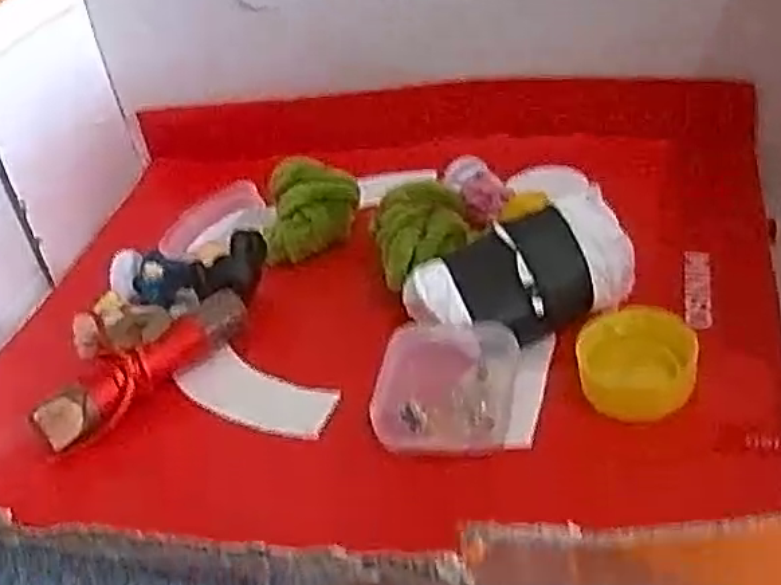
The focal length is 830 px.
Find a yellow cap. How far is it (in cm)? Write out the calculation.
Location: (636, 358)
Edge pixels: (577, 364), (697, 364)
Apparent size = 697 − 577 = 120 px
Real size ≈ 3.0 cm
Depth = focal length × real size ÷ apparent size = 830 × 3.0 ÷ 120 = 20.8 cm
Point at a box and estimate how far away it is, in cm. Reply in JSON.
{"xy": [682, 36], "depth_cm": 25.8}
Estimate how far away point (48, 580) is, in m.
0.20
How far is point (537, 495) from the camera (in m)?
0.18
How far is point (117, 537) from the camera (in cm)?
14.1
